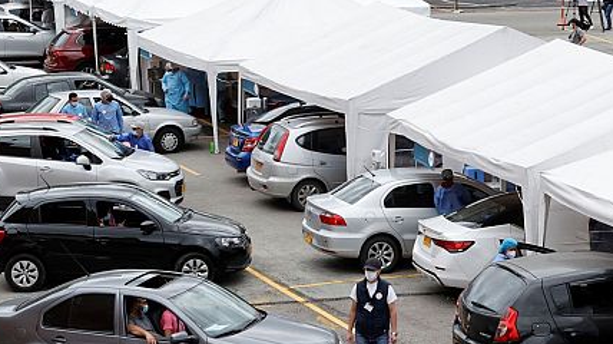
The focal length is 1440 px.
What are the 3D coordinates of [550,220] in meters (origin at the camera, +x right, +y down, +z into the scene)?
(3.03, 0.59, 17.81)

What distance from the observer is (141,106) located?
3009 cm

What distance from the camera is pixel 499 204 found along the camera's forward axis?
18.9 meters

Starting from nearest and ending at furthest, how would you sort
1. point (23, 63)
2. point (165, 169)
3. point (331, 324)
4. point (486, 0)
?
1. point (331, 324)
2. point (165, 169)
3. point (23, 63)
4. point (486, 0)

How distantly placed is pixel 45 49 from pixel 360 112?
66.5ft

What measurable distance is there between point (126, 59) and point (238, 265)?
732 inches

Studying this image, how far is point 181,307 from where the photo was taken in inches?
568

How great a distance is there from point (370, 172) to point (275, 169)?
336cm

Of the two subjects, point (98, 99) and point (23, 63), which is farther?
point (23, 63)

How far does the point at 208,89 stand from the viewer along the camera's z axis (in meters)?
31.8

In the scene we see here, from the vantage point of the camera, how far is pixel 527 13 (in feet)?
168

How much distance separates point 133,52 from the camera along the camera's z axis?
34.8 metres

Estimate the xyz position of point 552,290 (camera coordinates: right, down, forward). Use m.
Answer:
(2.52, 1.21, 14.76)

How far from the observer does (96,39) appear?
127 ft

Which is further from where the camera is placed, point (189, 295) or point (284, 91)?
point (284, 91)

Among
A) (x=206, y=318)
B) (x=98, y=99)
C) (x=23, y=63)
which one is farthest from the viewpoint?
(x=23, y=63)

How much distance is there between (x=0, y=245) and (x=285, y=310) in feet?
13.0

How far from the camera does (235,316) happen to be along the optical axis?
14.7m

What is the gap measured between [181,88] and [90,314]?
17821 millimetres

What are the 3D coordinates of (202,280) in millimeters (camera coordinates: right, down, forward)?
(-1100, 1145, 15278)

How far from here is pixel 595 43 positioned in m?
42.4

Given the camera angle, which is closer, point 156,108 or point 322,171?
point 322,171

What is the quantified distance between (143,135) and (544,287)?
12.9 metres
